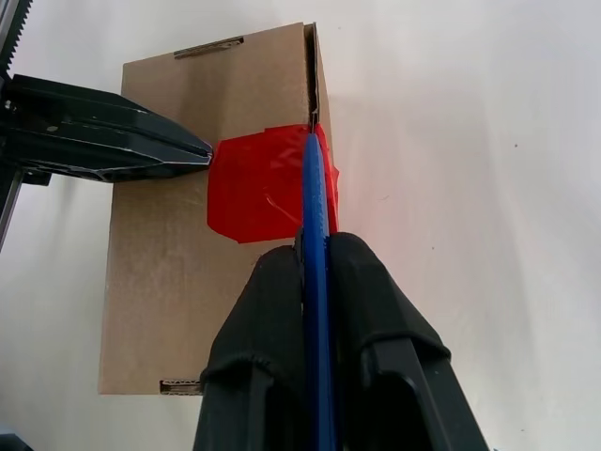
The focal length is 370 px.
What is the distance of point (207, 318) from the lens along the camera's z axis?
0.394ft

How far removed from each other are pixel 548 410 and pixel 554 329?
33mm

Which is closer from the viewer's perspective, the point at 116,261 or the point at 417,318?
the point at 417,318

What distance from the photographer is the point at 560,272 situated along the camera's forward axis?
6.23 inches

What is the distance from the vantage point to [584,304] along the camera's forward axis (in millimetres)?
154

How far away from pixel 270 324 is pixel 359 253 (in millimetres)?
27

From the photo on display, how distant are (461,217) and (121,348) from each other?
6.04 inches

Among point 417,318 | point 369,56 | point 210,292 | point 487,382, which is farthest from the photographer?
point 369,56

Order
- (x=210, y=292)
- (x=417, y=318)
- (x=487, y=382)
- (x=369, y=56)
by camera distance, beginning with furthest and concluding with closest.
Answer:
(x=369, y=56), (x=487, y=382), (x=210, y=292), (x=417, y=318)

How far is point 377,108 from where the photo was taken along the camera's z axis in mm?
194

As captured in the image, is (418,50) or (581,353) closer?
(581,353)

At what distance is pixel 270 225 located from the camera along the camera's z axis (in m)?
0.12

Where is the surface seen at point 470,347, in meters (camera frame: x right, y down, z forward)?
(0.079, 0.054, 0.161)

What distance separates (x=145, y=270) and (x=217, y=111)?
0.06 metres

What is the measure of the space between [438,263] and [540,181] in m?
0.06

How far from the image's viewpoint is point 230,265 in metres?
0.12

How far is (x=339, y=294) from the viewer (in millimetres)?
70

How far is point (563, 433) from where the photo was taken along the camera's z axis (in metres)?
0.15

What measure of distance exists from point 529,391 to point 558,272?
0.172 feet

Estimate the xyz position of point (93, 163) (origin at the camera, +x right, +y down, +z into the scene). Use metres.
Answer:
(-0.063, -0.020, 0.117)

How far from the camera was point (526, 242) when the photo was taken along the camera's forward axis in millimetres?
164

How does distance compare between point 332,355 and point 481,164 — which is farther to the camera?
point 481,164

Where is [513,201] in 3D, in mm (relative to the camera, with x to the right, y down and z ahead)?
(103, -11, 169)
